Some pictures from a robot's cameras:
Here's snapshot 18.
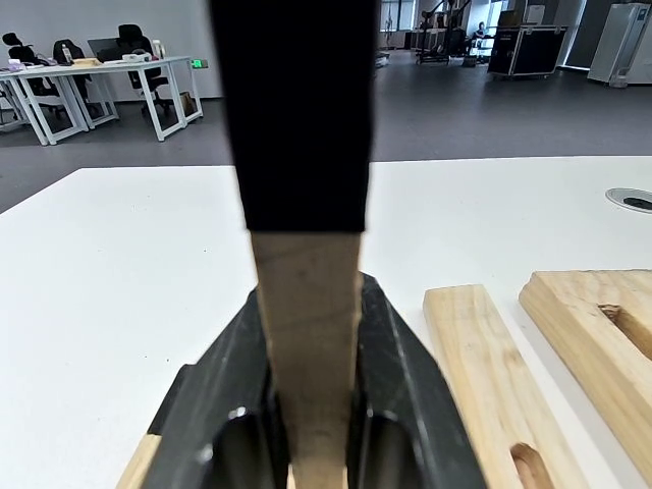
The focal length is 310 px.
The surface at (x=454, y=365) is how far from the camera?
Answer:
5.7 in
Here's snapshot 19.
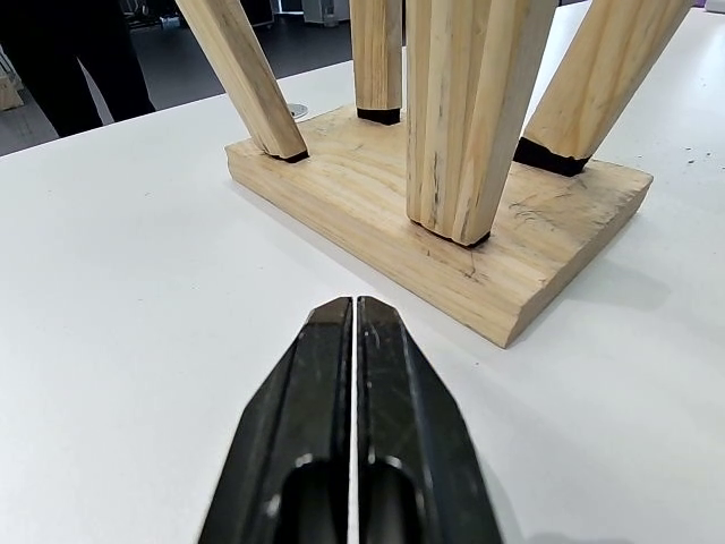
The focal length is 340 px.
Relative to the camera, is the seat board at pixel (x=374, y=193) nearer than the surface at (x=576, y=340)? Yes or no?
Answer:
no
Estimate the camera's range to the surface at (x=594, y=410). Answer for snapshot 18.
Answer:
5.7 in
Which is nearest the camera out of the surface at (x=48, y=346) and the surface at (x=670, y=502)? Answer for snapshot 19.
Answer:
the surface at (x=670, y=502)
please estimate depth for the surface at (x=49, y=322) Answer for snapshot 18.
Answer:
8.1 in
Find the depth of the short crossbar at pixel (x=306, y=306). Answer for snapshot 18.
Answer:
1.9 in
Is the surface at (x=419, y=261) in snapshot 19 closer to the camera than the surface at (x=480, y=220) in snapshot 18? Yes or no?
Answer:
yes
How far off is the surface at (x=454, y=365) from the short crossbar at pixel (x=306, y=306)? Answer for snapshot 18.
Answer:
4.9 in
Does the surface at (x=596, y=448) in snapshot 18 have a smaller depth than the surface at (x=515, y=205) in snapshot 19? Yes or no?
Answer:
yes
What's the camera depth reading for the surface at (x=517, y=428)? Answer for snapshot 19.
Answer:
4.8 in
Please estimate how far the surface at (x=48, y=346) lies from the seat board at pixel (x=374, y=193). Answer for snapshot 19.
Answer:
7.0 in
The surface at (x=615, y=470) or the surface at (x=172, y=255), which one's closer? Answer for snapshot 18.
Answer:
the surface at (x=615, y=470)
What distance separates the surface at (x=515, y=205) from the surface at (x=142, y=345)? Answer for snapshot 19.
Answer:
7.6 in
